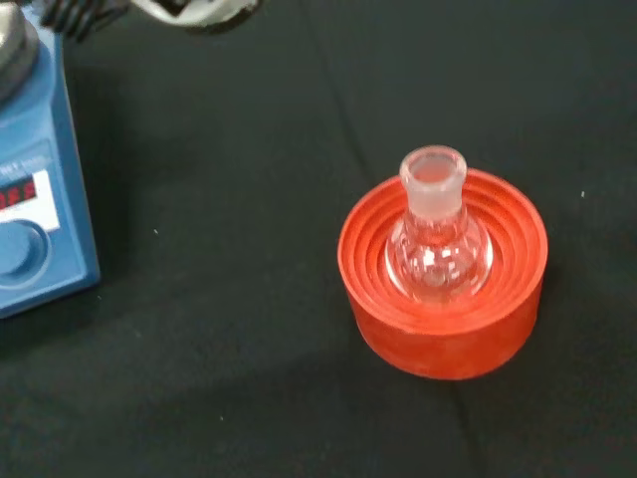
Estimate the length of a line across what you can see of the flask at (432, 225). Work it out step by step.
Actual span ≈ 4.1 cm
Endpoints: (388, 238), (470, 214)
Span in the image = √((470 - 388)² + (238 - 214)²) = 85 px
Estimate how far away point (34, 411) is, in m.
0.325
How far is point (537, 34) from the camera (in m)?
0.430
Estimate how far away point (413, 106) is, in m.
0.411
